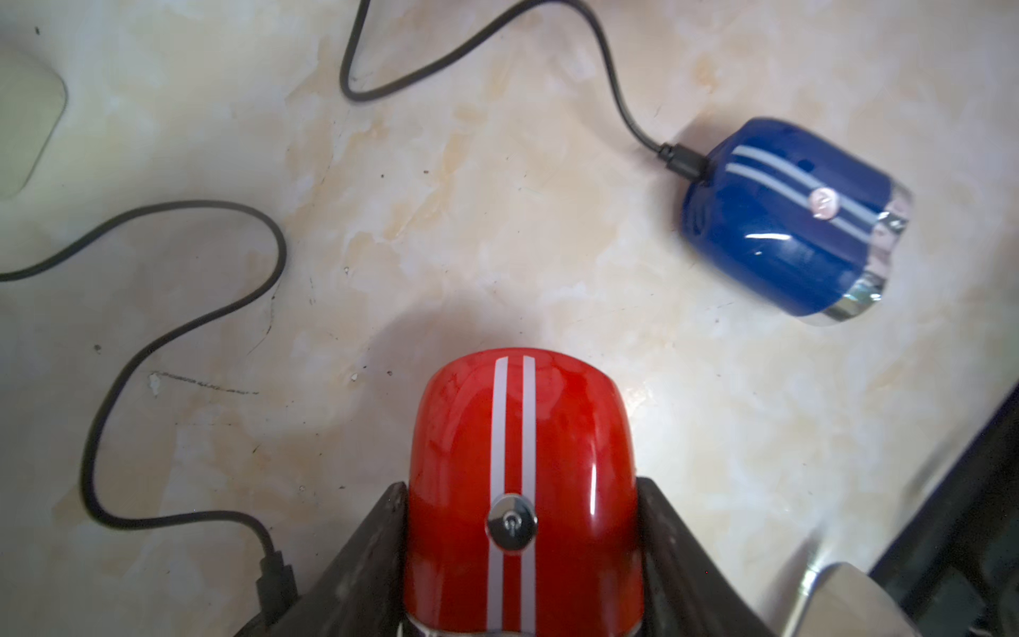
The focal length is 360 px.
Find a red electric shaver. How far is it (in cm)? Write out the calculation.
Location: (518, 420)
Edges: (409, 492), (636, 492)
Apparent size = 636 − 409 = 227 px
True size ≈ 5.1 cm
Depth = focal length × true size ÷ apparent size = 360 × 5.1 ÷ 227 = 8.1 cm
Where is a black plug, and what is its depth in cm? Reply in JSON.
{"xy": [271, 579], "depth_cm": 10.7}
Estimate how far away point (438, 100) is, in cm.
13.9
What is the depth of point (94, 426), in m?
0.118
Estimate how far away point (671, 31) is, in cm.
15.3
